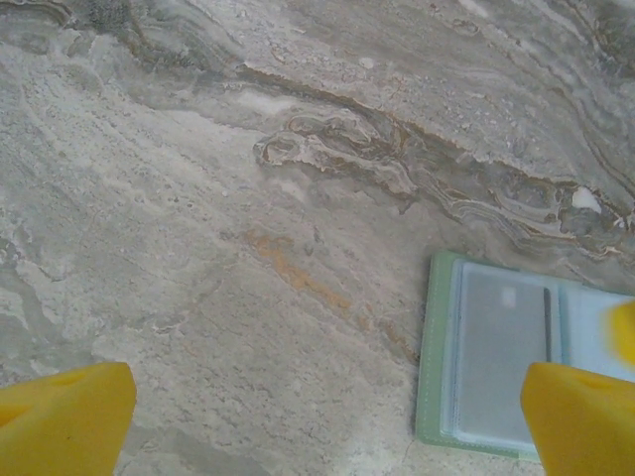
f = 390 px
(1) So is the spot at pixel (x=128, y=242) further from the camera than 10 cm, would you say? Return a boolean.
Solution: true
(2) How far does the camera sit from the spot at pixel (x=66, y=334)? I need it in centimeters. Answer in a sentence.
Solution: The distance from the camera to the spot at pixel (x=66, y=334) is 19.3 cm.
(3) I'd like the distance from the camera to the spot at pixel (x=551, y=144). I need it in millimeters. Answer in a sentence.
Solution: The depth of the spot at pixel (x=551, y=144) is 278 mm.
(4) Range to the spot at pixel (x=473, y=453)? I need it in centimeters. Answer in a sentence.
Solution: The spot at pixel (x=473, y=453) sits 20.3 cm from the camera.
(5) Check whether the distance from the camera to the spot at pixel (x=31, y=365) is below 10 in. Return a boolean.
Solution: true
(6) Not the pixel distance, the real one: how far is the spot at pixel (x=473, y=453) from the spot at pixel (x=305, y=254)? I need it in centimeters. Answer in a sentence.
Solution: The distance from the spot at pixel (x=473, y=453) to the spot at pixel (x=305, y=254) is 13.9 cm.
